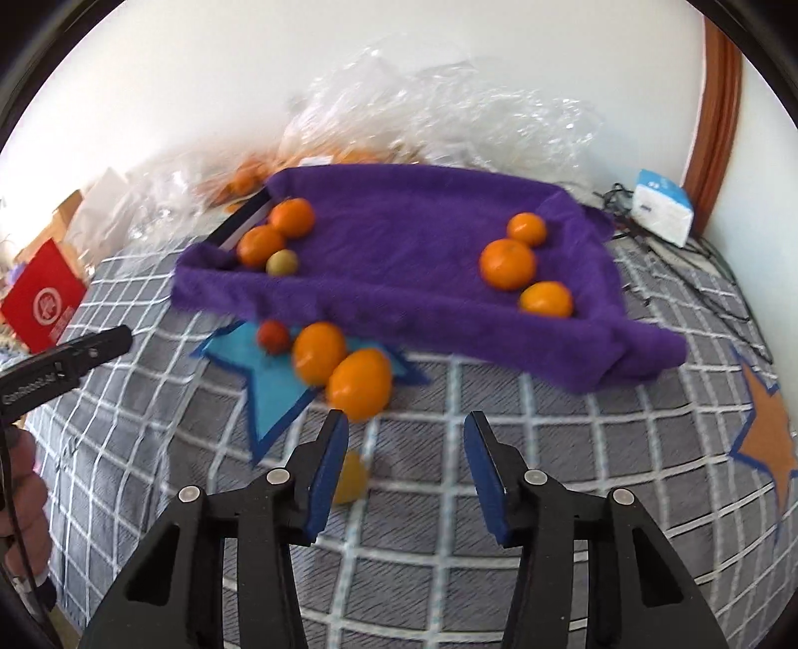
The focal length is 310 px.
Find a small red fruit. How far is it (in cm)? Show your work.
Position in the image: (273, 336)
Opposite edges: (274, 320), (274, 355)
Apparent size = 355 - 320 = 35 px
Real size ≈ 2.2 cm
Distance = focal length · real size / apparent size = 310 · 2.2 / 35 = 19.5 cm
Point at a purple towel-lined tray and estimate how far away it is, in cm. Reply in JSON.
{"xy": [414, 250], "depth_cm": 24.3}
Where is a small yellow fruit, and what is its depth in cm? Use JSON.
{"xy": [349, 477], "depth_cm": 12.6}
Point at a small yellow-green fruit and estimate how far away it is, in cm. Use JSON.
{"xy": [282, 262], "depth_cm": 21.7}
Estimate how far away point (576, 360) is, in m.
0.153
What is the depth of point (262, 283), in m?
0.183
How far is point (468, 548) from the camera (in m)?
0.115
